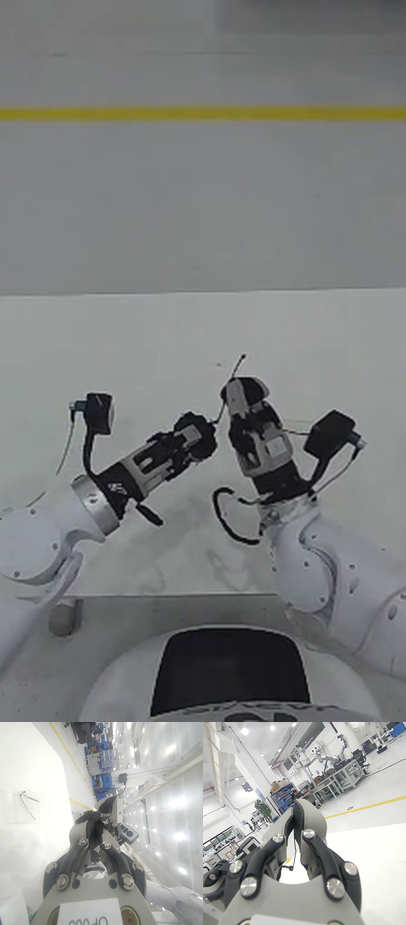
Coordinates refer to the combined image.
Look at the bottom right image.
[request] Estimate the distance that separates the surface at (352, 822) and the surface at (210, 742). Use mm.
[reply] 8617mm
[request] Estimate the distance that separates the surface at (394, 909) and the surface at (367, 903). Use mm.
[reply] 52mm
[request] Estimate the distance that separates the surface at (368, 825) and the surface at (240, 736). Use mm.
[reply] 7291mm
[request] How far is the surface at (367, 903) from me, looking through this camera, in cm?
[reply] 31.3cm
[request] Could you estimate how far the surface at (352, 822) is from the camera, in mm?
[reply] 2198mm
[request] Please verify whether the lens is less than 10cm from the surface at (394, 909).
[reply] no
